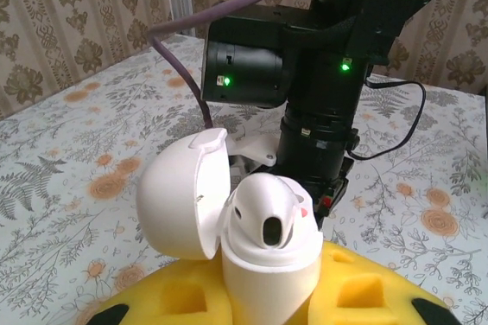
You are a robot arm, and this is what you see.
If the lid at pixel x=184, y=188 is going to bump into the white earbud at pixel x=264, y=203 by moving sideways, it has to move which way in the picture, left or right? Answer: Right.
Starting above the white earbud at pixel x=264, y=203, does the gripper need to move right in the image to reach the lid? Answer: No.
